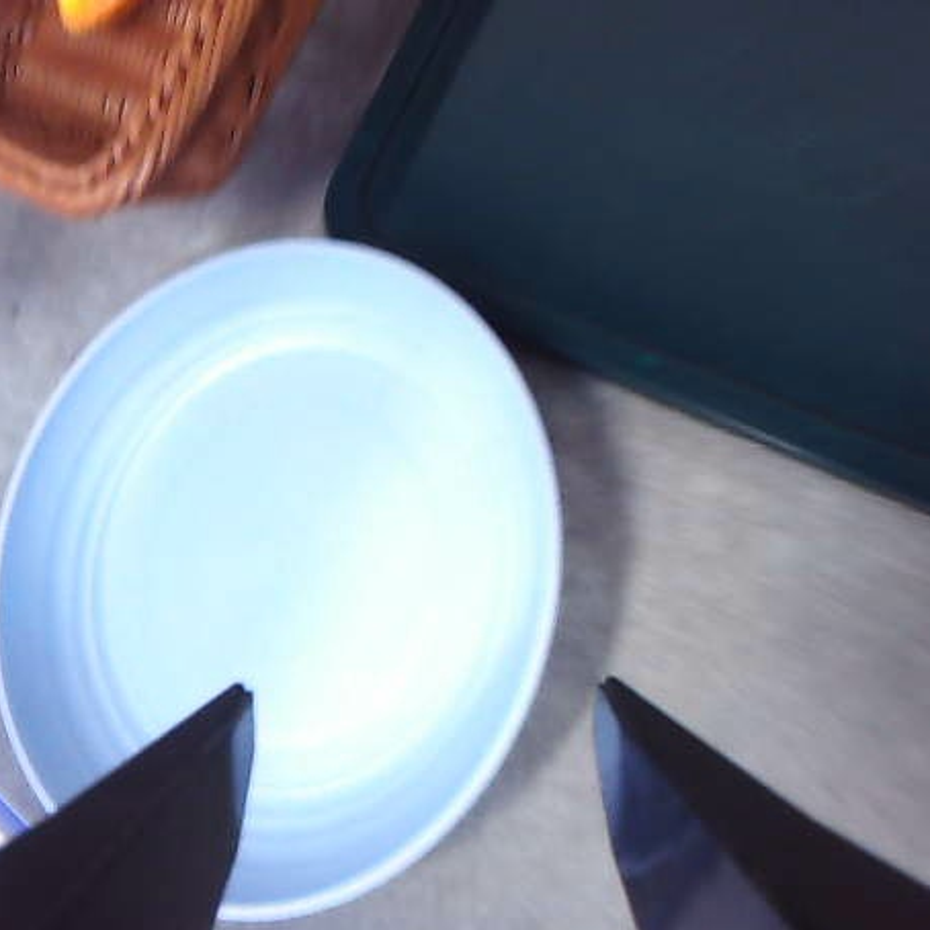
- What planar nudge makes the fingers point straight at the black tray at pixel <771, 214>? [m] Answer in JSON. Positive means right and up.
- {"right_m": 0.094, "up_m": 0.051}
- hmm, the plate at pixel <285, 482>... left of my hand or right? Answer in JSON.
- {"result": "left"}
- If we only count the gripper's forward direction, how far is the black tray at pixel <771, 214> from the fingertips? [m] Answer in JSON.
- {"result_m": 0.157}
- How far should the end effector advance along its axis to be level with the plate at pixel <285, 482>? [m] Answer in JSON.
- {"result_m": 0.179}
